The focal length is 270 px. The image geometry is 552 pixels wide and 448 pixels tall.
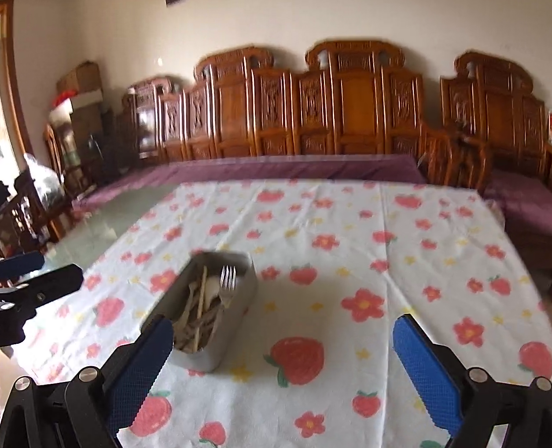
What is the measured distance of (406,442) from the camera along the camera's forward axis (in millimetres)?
203

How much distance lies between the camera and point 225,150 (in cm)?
157.7

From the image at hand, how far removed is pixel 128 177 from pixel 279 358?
67.47 inches

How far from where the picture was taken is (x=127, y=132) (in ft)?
5.824

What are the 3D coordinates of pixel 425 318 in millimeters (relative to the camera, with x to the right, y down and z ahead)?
(229, 141, 351)

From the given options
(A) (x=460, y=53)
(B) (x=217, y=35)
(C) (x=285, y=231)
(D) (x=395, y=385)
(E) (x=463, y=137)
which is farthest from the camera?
(B) (x=217, y=35)

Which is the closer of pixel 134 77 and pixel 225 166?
pixel 225 166

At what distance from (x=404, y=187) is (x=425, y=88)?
860 mm

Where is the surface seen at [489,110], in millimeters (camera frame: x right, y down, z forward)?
(1114, -631, 1005)

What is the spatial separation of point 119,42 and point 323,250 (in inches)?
86.61

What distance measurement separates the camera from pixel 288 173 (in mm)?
1221

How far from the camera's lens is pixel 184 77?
1538mm

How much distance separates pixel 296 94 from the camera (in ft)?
4.429

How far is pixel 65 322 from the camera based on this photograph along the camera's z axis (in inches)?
16.64

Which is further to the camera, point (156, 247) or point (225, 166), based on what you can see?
point (225, 166)

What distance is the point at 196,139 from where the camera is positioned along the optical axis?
161.4cm

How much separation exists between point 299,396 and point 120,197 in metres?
1.046

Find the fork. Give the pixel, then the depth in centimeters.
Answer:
[227, 282], 44.7 centimeters
